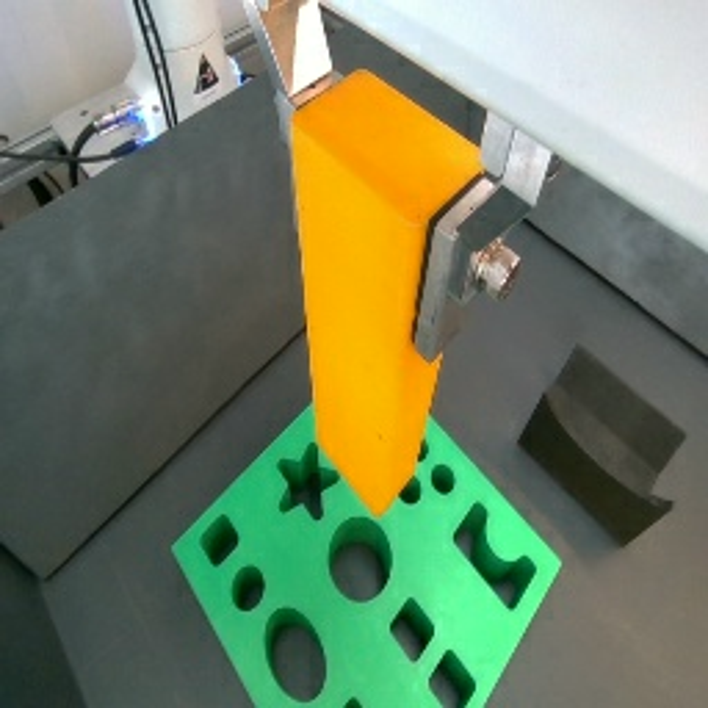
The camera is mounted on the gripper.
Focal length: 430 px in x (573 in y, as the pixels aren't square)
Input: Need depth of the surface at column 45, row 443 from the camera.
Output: Roughly 37.7 centimeters.
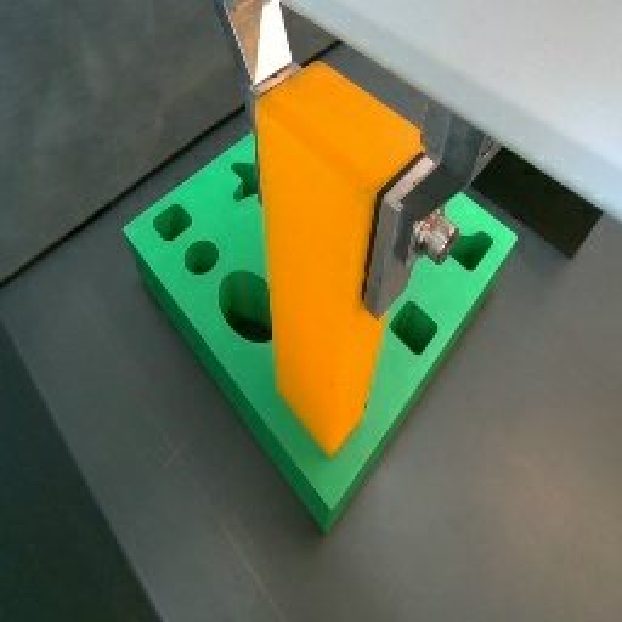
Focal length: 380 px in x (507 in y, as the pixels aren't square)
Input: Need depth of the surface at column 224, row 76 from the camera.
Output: Roughly 44.0 centimeters.
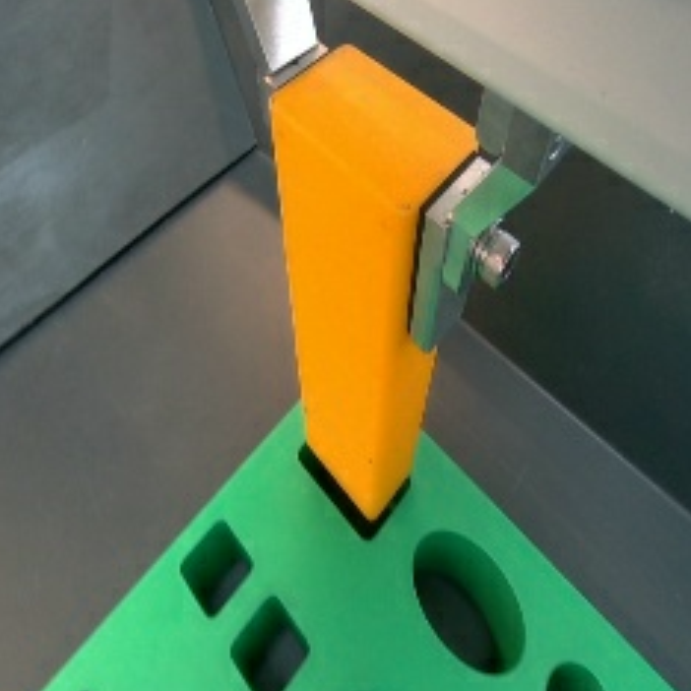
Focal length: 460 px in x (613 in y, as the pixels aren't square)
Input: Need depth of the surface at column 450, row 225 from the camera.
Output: Roughly 10.4 centimeters.
